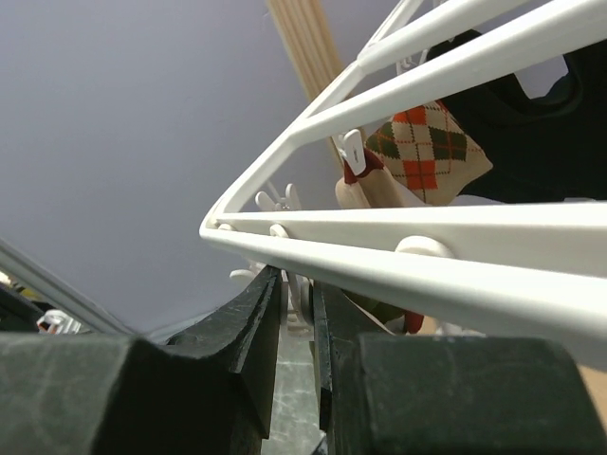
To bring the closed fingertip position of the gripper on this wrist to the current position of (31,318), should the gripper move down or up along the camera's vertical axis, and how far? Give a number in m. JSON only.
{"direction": "down", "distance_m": 0.073}

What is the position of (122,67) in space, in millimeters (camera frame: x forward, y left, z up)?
(460, 235, 196)

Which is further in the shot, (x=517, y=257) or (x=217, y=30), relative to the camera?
(x=217, y=30)

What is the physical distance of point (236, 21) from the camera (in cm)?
42.2

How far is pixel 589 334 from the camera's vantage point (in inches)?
2.10

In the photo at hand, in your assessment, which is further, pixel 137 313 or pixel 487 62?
pixel 137 313

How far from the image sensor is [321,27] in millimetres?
376

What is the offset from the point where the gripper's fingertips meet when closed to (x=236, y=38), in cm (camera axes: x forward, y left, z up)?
(28.7, 8.2, 23.9)

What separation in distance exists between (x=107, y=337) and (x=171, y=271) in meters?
0.719

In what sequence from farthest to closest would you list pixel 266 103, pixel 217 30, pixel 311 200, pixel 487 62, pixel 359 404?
1. pixel 311 200
2. pixel 266 103
3. pixel 217 30
4. pixel 487 62
5. pixel 359 404

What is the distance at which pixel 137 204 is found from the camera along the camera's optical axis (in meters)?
0.600

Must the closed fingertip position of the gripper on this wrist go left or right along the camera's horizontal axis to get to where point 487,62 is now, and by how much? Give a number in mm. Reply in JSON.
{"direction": "right", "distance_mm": 70}

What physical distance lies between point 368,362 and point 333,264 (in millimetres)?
71

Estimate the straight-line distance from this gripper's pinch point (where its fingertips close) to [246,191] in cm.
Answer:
10.8

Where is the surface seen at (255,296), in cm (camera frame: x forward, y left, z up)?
(10.5, 1.6, -2.0)

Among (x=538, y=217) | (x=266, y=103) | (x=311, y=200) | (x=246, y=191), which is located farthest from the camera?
(x=311, y=200)

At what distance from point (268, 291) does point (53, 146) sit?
0.565 m

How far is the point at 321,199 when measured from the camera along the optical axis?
0.618 metres

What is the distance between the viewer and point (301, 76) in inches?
15.64

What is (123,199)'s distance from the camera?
1.943 feet

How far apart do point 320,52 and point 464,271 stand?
369mm

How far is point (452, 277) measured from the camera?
0.239ft

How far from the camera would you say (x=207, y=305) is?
2.550 feet

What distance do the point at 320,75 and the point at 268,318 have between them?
35.4 centimetres

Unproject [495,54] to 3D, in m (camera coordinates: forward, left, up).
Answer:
(0.131, -0.065, 0.061)

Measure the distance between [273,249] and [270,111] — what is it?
407mm

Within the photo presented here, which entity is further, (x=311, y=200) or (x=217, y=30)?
(x=311, y=200)
